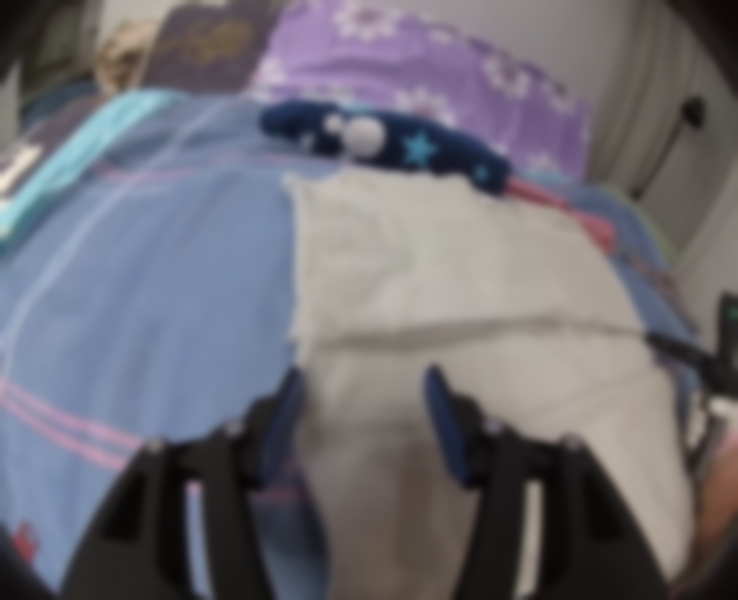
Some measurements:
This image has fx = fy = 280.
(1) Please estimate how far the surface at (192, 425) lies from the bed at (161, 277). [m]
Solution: Roughly 0.109 m
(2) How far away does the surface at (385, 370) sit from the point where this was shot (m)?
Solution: Roughly 0.144 m
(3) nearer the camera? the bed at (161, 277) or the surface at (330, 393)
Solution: The surface at (330, 393)
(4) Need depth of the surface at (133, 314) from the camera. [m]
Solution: Roughly 0.137 m
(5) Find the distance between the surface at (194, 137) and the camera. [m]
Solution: Roughly 0.360 m
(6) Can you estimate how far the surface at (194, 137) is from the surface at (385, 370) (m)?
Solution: Roughly 0.487 m
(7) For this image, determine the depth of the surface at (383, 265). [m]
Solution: Roughly 0.196 m
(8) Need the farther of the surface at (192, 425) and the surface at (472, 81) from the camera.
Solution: The surface at (472, 81)
